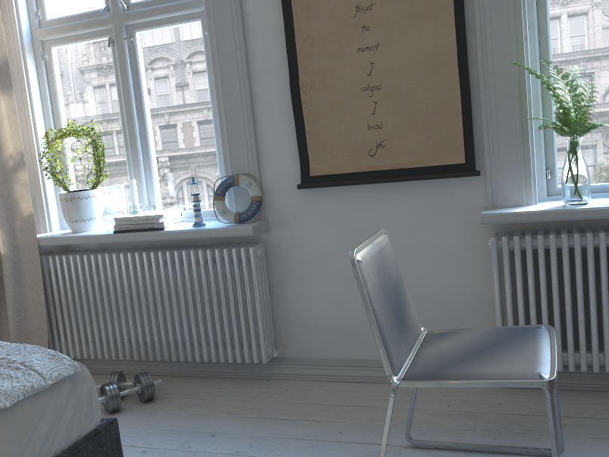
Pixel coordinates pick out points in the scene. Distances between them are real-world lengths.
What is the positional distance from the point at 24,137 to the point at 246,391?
5.77ft

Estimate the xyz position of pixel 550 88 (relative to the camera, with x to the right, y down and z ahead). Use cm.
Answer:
(91, -52, 251)

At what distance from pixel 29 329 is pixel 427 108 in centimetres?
227

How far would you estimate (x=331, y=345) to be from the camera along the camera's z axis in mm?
3115

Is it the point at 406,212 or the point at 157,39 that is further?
the point at 157,39

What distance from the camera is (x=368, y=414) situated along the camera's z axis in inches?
106

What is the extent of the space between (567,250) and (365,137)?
0.92m

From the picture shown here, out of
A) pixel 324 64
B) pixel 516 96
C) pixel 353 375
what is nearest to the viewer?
pixel 516 96

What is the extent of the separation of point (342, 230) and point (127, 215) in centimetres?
106

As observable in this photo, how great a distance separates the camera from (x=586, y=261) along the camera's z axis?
8.72 ft

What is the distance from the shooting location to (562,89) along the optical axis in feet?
8.16

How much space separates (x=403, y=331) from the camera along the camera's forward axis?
2.04 metres

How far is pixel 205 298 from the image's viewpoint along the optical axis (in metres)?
3.13

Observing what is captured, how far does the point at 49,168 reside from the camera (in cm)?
355

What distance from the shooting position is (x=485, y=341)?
2.05 m

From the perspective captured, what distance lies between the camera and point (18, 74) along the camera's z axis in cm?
342

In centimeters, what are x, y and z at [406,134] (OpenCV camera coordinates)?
(43, -39, 280)

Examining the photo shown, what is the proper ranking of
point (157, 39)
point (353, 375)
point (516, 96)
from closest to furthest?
1. point (516, 96)
2. point (353, 375)
3. point (157, 39)

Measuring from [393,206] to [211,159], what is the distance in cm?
96

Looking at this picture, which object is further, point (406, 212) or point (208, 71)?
point (208, 71)

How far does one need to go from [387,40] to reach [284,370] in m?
1.56

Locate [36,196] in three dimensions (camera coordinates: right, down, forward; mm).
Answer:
(-1410, -166, 3509)
